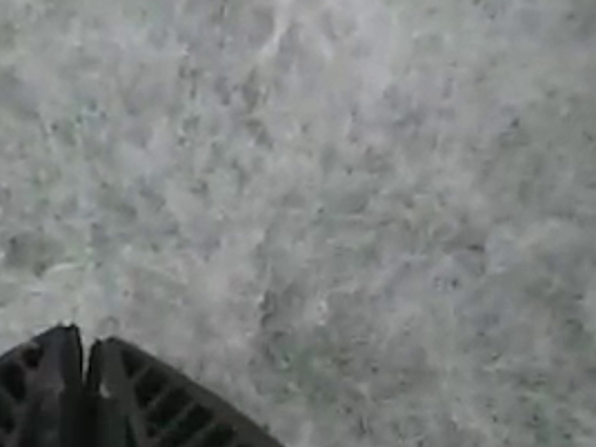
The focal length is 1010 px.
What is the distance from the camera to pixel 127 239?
145 millimetres

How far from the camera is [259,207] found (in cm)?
14.9

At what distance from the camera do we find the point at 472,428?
159mm

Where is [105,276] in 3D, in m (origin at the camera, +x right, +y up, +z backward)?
(-0.028, -0.008, -0.144)

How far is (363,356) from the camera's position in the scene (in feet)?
0.506

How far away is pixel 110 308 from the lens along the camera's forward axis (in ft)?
0.473

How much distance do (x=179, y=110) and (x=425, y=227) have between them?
4.1 centimetres

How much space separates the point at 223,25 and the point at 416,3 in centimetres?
2.9

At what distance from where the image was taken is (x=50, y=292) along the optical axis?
14.2cm

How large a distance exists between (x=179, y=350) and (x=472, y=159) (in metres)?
0.052

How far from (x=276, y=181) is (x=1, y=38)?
4.5 cm

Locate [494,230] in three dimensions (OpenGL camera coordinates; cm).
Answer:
(2.9, -0.1, -15.8)

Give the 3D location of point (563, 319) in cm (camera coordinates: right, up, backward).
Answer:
(3.9, -1.4, -16.1)

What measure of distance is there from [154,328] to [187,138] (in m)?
0.028

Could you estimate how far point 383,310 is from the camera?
0.155 metres

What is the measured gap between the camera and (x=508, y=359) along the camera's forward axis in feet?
0.524

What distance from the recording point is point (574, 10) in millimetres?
159

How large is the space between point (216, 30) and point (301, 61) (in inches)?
0.52
